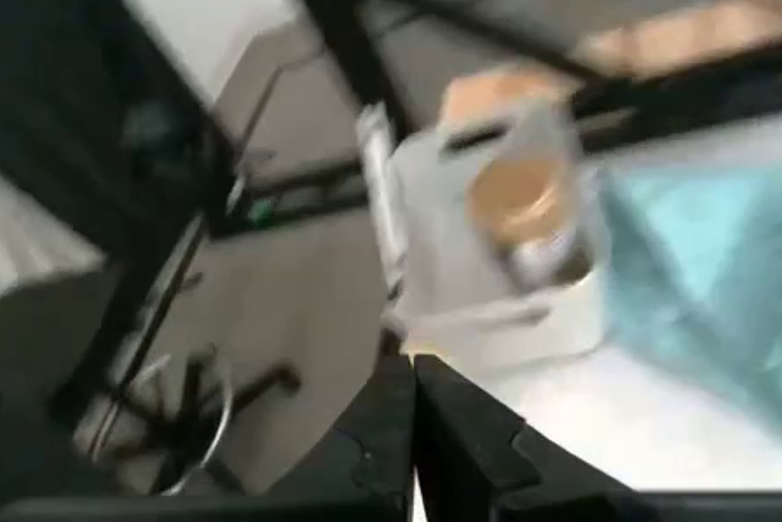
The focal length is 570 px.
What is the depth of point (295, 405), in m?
1.543
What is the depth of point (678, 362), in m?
0.339
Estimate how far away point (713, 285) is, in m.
0.345
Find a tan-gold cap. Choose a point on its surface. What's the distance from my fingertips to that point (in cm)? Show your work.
Where the fingertips would meet: at (418, 377), depth ≈ 10.9 cm
Tan-gold cap: at (517, 194), depth ≈ 32.5 cm
Forward = object depth − fingertip depth = 32.5 − 10.9 = 21.6 cm
Right of the fingertips ≈ 7.8 cm
Down from the fingertips ≈ -6.8 cm
Total distance = √(forward² + right² + down²) = √(21.6² + 7.8² + (-6.8)²) = 24.0 cm
